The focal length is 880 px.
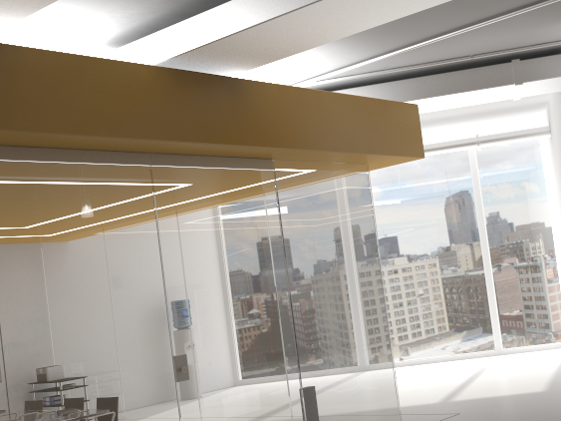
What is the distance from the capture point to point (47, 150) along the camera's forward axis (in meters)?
7.86

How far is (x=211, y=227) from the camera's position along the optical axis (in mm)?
9113

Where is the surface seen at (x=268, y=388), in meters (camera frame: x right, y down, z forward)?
(-0.13, 1.88, 9.32)

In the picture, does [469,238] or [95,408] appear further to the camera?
[469,238]

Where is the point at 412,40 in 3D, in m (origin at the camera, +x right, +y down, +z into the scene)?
(1.53, -1.97, 10.23)

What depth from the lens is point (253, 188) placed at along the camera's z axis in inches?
380

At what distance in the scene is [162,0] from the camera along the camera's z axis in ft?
26.5

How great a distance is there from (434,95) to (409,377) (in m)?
6.36

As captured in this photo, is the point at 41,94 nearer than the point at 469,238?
Yes

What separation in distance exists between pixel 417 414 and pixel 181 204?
464cm

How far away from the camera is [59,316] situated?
7.69 m

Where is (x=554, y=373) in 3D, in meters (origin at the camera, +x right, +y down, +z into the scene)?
(4.34, 2.58, 13.63)

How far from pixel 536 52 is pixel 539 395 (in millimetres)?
4556

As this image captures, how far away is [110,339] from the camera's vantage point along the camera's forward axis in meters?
8.01

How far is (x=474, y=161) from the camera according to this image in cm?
1817

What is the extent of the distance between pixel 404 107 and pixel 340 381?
11.5 feet

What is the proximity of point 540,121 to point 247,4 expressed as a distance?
10691 millimetres

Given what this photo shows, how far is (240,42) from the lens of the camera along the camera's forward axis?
26.2ft

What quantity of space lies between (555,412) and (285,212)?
392 cm

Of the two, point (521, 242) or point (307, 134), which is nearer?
point (307, 134)

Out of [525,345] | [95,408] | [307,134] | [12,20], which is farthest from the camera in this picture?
[525,345]

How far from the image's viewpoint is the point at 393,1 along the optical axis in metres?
7.24

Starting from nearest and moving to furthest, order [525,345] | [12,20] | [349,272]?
[12,20], [349,272], [525,345]
